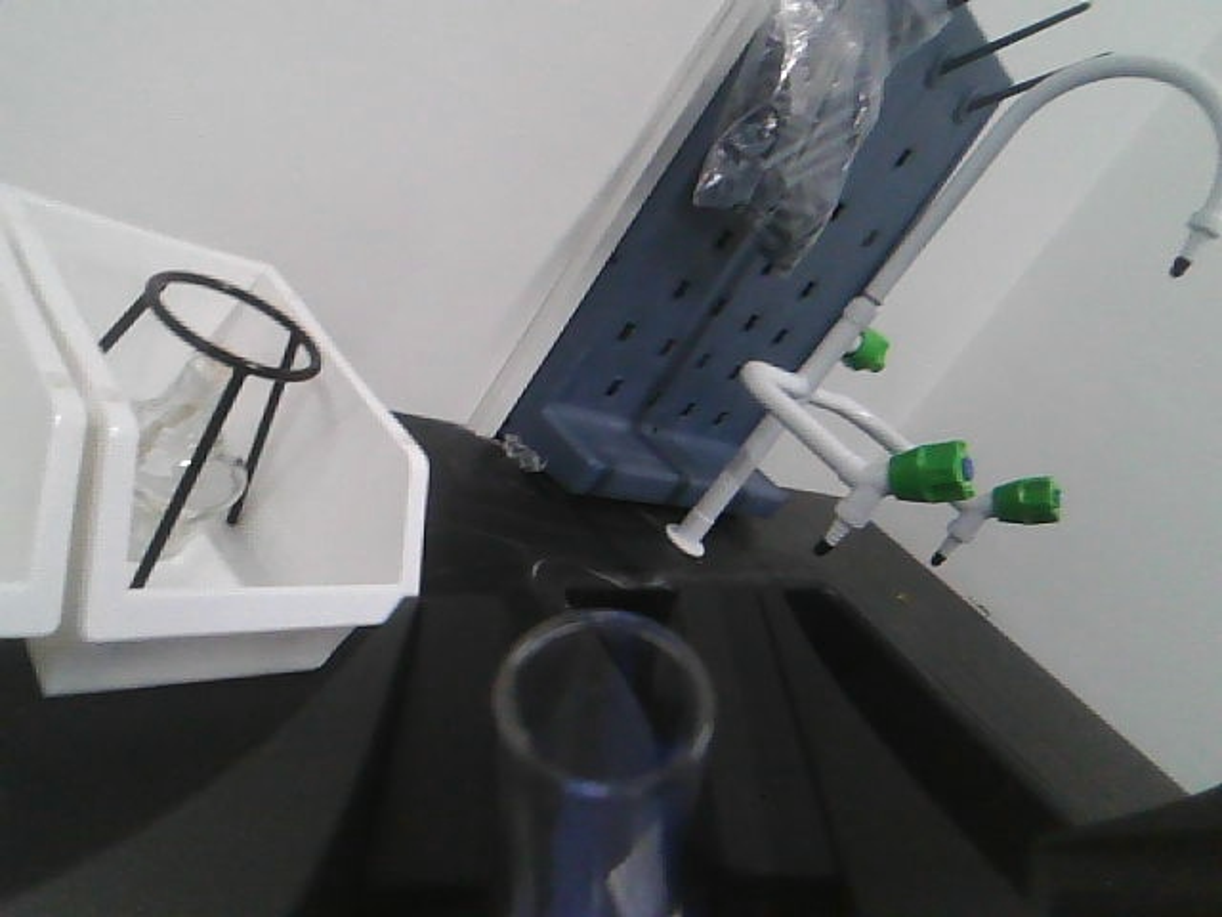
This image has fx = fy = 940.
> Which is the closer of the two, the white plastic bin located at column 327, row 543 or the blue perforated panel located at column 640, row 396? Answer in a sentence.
Measured from the camera, the closer of the white plastic bin located at column 327, row 543 and the blue perforated panel located at column 640, row 396 is the white plastic bin.
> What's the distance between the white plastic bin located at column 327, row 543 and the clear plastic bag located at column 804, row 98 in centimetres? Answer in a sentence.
Measured point to point, the white plastic bin located at column 327, row 543 and the clear plastic bag located at column 804, row 98 are 50.9 cm apart.
